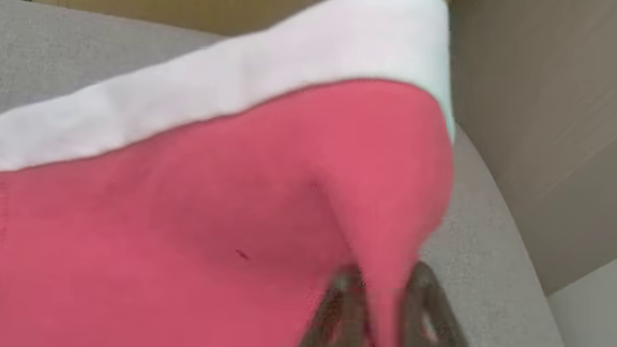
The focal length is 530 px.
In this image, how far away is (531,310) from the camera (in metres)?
0.29

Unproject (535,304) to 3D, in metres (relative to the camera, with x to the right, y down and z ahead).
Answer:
(0.137, 0.079, 0.299)

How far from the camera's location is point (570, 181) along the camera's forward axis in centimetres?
36.6

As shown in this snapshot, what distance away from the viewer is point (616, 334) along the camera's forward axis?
0.48 meters

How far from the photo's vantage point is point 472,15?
1.496 ft

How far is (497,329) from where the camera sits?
0.884 feet

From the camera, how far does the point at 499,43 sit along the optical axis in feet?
1.40

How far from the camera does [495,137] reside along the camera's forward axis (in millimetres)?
426

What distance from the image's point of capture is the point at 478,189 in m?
0.35

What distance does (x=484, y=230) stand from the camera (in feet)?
1.05
